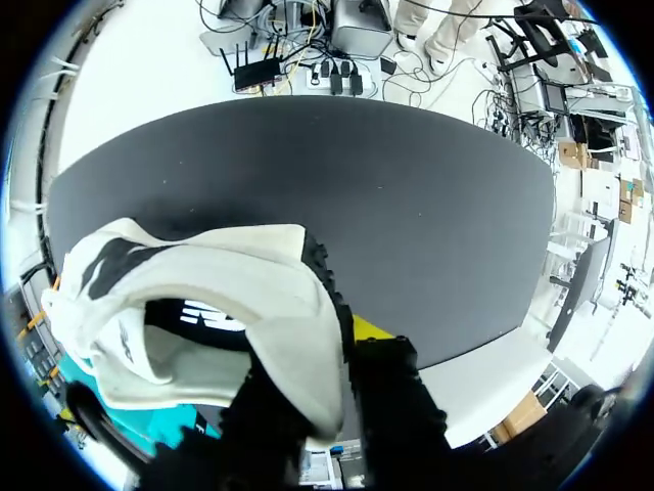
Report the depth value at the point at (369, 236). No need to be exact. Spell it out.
two hundred thirty-six millimetres
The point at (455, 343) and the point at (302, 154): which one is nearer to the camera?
the point at (302, 154)
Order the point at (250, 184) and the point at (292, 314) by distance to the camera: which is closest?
the point at (292, 314)
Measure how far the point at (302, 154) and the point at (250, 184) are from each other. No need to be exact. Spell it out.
sixty-one millimetres
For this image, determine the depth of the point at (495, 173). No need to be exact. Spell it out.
two hundred thirty-eight millimetres
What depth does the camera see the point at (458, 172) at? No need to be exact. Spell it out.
two hundred thirty millimetres
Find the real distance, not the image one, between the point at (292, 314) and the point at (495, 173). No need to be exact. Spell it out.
three hundred twenty-seven millimetres
